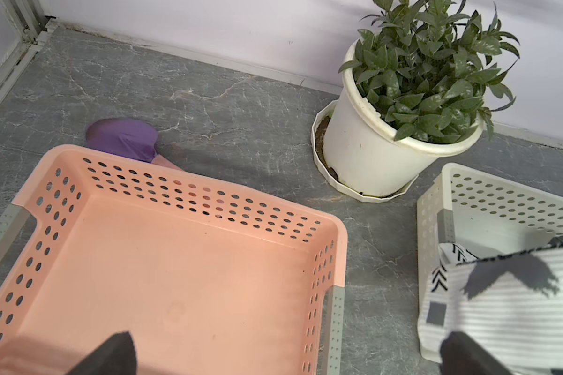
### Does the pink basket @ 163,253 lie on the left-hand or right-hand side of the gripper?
From the hand's current position, the pink basket @ 163,253 is to the left.

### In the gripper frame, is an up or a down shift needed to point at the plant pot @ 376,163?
In the gripper's own frame, the vertical direction toward the plant pot @ 376,163 is down.

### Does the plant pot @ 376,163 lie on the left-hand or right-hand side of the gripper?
From the hand's current position, the plant pot @ 376,163 is to the right.

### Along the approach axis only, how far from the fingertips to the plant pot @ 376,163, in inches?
In the gripper's forward direction, the gap from the tips to the plant pot @ 376,163 measures 10.7in.

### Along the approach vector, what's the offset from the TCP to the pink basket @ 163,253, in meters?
The along-axis distance from the fingertips to the pink basket @ 163,253 works out to 0.212m.

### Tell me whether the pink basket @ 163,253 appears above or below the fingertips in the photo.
The pink basket @ 163,253 appears above the fingertips in the photo.

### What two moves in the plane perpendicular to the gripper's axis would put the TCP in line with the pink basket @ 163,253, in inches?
The alignment correction needed for the pink basket @ 163,253 in the gripper frame is 5.1in to the left and 5.7in down.

